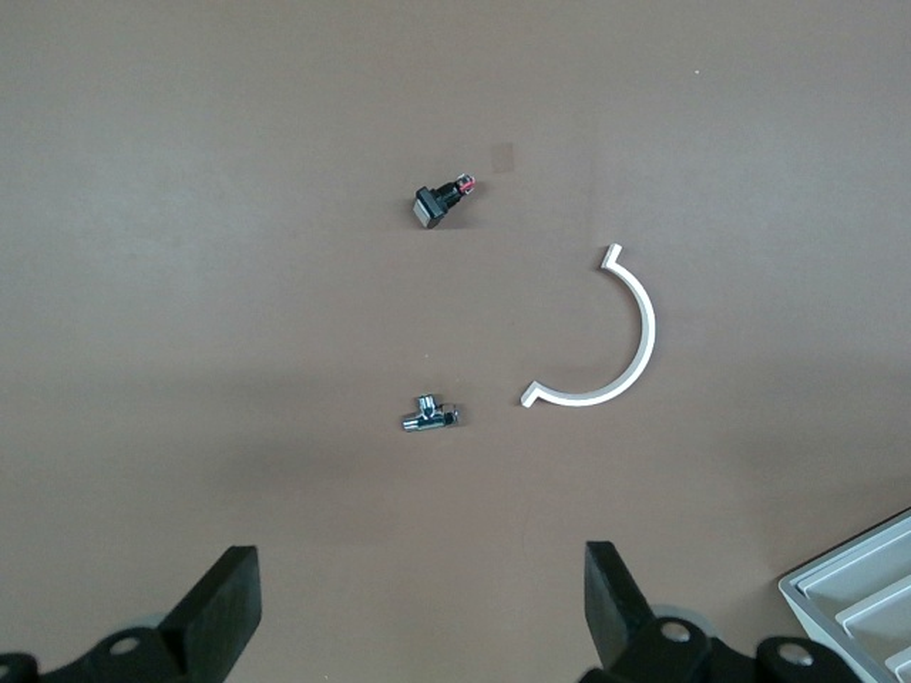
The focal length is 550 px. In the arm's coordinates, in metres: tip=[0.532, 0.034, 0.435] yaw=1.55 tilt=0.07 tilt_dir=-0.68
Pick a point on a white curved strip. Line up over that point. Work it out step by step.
White curved strip: pixel (535, 390)
Going straight down, the gripper lands at: (467, 347)
Error right in the picture: about 0.073 m
Error up in the picture: about -0.044 m
Picture right, in the arm's axes = (cos(yaw), sin(yaw)) = (cos(1.55), sin(1.55)) = (0.021, 1.000)
Picture up, in the arm's axes = (-sin(yaw), cos(yaw)) = (-1.000, 0.021)
Move = error right * picture right + error up * picture up = 0.073 * (0.021, 1.000) + (-0.044) * (-1.000, 0.021) = (0.046, 0.072) m
New position = tip + move = (0.532, 0.034) + (0.046, 0.072) = (0.578, 0.106) m
Length of the move = sqrt(0.046^2 + 0.072^2) = 0.085 m
Already lined up (within 0.02 m)? 0.085 >= 0.02, so no
